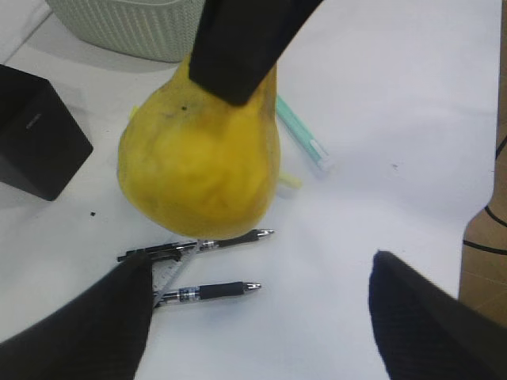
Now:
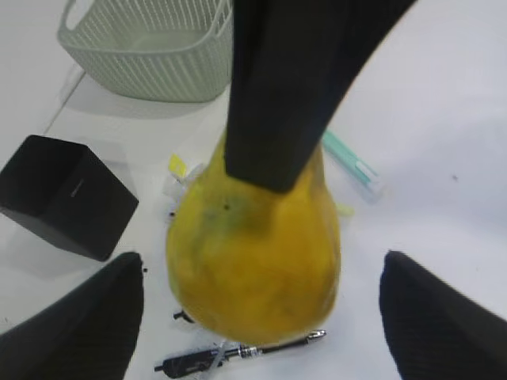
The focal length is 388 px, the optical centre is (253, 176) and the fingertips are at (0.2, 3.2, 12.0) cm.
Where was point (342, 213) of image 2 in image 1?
[291, 183]
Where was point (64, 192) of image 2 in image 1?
[19, 123]
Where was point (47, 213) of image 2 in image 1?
[0, 140]
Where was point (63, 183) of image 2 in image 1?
[20, 112]
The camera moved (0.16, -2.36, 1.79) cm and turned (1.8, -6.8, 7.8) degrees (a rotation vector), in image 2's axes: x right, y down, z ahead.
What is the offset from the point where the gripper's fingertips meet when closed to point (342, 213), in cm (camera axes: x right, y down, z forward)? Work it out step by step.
Same point in image 1: (291, 183)
Lens distortion: small
Without the rotation = (291, 183) rotated by (-1.8, 6.8, -7.8) degrees = (340, 187)
Parallax in y = 187 − 213 = -26 px
Pixels from centre = 187 − 176 = 11 px
Depth = (focal length × move down − pixels from centre × move ahead) / parallax = (388 × (-2.36) − 11 × 1.79) / (-26) = (-915.68 − 19.69) / (-26) = -935.37 / (-26) = 36.0 cm
Right of the camera = (x − centre x) × depth / focal length = (342 − 253) × 36.0 / 388 = 8.3 cm
Down from the camera = (y − centre y) × depth / focal length = (213 − 176) × 36.0 / 388 = 3.4 cm
Offset = (right, down, depth) − fingertips = (8.3, 3.4, 36.0) − (0.2, 3.2, 12.0) = (8.1, 0.2, 24.0) cm
Between the fingers? no
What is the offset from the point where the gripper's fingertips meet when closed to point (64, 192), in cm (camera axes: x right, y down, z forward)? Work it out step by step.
Same point in image 1: (19, 123)
Lens distortion: small
Without the rotation = (19, 123) rotated by (-1.8, 6.8, -7.8) degrees = (74, 165)
Parallax in y = 165 − 192 = -27 px
Pixels from centre = 165 − 176 = -11 px
Depth = (focal length × move down − pixels from centre × move ahead) / parallax = (388 × (-2.36) − (-11) × 1.79) / (-27) = (-915.68 − (-19.69)) / (-27) = -895.99 / (-27) = 33.2 cm
Right of the camera ≈ -16.0 cm
Down from the camera ≈ 1.3 cm
Offset = (right, down, depth) − fingertips = (-16.0, 1.3, 33.2) − (0.2, 3.2, 12.0) = (-16.2, -1.9, 21.2) cm
Between the fingers? no
